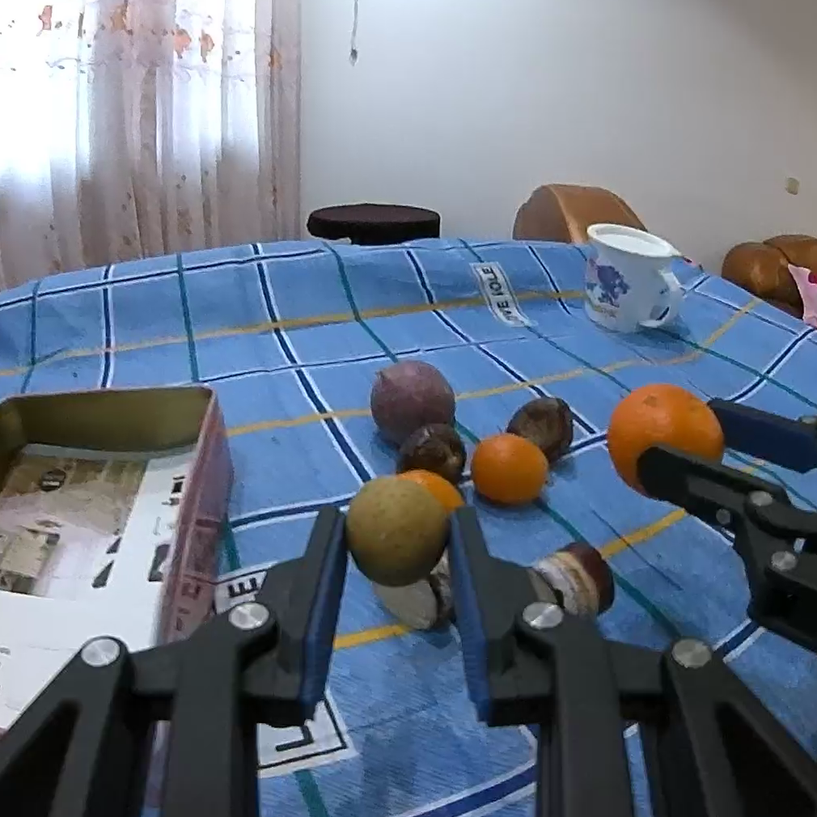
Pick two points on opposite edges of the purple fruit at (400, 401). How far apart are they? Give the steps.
True span ~ 4.5 cm
Opposite edges: (372, 413), (447, 383)
Span in pixels = sqrt((447 - 372)**2 + (413 - 383)**2) = 81 px
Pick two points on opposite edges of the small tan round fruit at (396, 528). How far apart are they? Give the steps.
True span ~ 2.6 cm
Opposite edges: (385, 585), (406, 479)
Span in pixels = sqrt((406 - 385)**2 + (585 - 479)**2) = 108 px
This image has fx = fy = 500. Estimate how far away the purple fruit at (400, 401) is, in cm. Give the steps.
Distance = focal length * true span / span in pixels = 500 * 4.5 / 81 = 27.8 cm
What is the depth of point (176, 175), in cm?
148.5
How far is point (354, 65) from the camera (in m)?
2.16
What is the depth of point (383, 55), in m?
2.12
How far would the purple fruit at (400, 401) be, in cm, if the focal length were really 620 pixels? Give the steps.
Distance = focal length * true span / span in pixels = 620 * 4.5 / 81 = 34.4 cm
